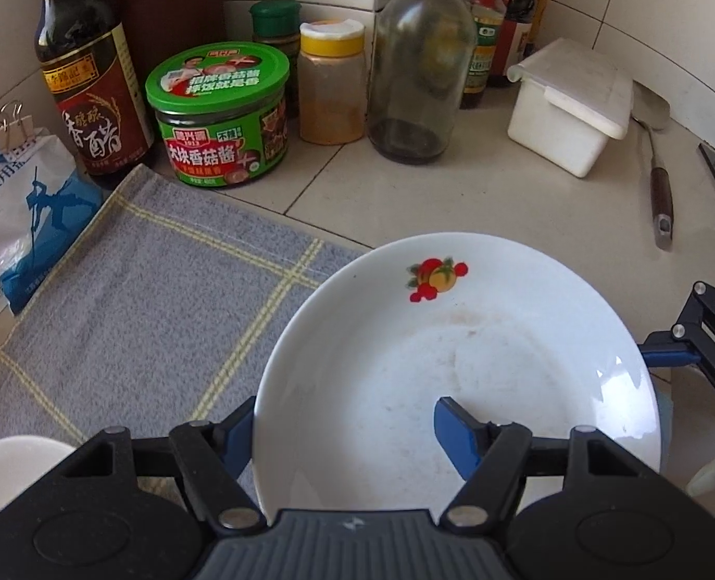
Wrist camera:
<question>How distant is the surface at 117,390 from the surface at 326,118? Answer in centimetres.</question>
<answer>Best guess: 24.1 cm.</answer>
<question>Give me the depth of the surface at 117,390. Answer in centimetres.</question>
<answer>Close to 17.9 cm.</answer>
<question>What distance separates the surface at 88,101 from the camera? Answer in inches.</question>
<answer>The camera is 7.8 in from the surface at 88,101.</answer>
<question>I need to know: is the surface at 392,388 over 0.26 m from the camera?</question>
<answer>No</answer>
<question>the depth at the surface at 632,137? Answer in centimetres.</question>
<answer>Close to 39.0 cm.</answer>
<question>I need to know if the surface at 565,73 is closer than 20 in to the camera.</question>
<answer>Yes</answer>
